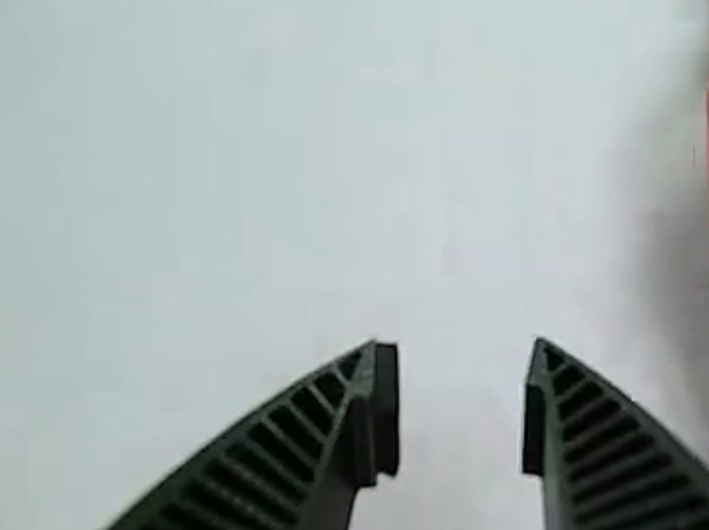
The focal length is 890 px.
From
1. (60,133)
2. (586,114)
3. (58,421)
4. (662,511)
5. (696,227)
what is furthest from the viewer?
(60,133)

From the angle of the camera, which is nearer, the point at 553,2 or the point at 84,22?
the point at 553,2

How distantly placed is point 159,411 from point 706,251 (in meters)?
0.170

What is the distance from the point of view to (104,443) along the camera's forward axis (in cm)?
29.1

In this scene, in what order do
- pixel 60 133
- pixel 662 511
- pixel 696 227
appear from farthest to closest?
pixel 60 133
pixel 696 227
pixel 662 511

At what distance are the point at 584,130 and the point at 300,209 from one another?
9.9 cm

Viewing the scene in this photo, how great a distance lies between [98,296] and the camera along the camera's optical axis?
33.2 centimetres

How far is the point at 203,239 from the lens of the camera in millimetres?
321

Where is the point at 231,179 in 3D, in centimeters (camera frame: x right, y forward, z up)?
(-4.5, 33.2, 3.1)

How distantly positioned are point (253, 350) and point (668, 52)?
155 millimetres

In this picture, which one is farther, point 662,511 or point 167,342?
point 167,342

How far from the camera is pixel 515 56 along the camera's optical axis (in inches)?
11.47

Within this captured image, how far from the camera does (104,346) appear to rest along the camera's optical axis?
12.43 inches

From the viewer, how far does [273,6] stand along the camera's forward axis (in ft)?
1.249

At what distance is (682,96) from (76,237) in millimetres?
232

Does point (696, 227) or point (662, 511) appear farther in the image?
point (696, 227)

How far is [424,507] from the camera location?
0.739ft

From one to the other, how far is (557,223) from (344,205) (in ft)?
0.252

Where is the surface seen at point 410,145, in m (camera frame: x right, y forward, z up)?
(0.018, 0.295, 0.039)

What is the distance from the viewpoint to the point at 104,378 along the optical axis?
30.7cm

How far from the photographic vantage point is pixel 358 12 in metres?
0.350

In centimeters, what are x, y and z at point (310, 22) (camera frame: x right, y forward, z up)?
(-1.7, 36.2, 9.7)

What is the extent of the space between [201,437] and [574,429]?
178 millimetres
